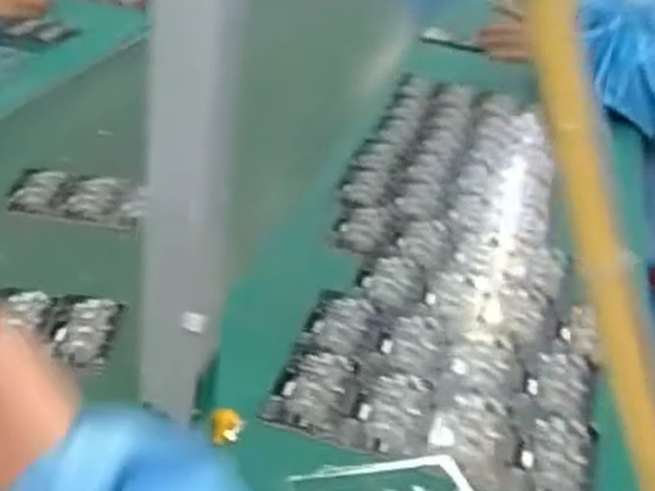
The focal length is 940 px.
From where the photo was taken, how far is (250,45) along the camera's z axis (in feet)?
7.240

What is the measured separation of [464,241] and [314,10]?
131.3 centimetres

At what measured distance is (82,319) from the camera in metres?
0.750

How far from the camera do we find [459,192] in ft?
3.477

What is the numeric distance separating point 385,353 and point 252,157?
1.521m

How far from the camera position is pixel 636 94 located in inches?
53.37

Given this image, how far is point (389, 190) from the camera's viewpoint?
1.029 meters

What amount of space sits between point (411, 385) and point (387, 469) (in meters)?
0.102

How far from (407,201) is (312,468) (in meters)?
0.451

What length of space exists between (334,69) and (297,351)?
1505 millimetres

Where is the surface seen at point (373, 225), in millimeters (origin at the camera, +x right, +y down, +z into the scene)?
(42, -20, 948)

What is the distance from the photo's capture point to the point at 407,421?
67.6 cm

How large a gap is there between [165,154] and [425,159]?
1165mm

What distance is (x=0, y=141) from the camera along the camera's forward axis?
1.067 m

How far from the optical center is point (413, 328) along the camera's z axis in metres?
0.788

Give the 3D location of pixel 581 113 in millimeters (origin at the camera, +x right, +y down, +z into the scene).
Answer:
(104, -55, 416)

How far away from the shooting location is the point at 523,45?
1541 mm

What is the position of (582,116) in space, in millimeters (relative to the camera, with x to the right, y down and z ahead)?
(105, -54, 415)

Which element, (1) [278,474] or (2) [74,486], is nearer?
(2) [74,486]
